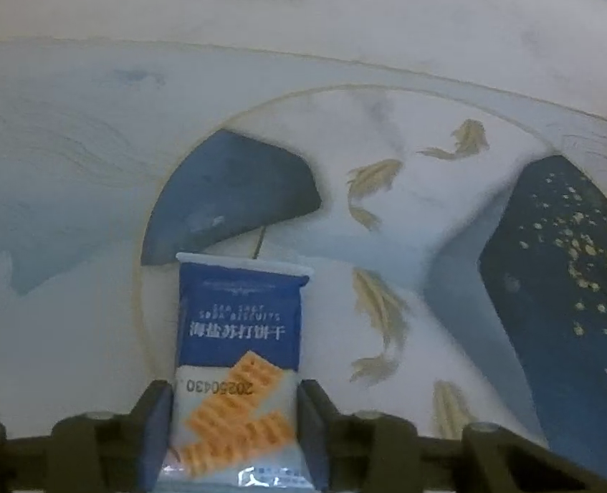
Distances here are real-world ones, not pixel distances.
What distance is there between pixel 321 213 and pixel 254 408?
113 mm

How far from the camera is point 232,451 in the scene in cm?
13.1

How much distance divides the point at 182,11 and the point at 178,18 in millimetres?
12

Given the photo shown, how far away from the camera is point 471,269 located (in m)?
0.222

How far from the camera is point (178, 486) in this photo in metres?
0.125

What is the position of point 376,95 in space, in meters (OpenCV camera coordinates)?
(0.043, -0.087, 0.300)

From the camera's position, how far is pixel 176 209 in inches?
9.03

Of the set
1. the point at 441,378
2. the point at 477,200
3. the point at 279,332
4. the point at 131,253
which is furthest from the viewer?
the point at 477,200

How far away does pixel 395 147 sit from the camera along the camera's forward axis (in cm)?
26.8

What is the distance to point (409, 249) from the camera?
226 mm

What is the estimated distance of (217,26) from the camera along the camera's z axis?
34.3 centimetres

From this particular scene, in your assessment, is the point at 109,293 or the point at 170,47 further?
the point at 170,47

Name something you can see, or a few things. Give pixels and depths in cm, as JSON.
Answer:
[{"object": "cracker packet", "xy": [238, 344], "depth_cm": 15.1}]

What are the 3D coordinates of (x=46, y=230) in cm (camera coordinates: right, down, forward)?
(-11.2, -0.8, 21.6)

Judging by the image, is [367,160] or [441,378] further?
[367,160]

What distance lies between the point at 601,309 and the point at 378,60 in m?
0.203

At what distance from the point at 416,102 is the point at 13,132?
22.9 centimetres

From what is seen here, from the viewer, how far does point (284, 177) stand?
247mm
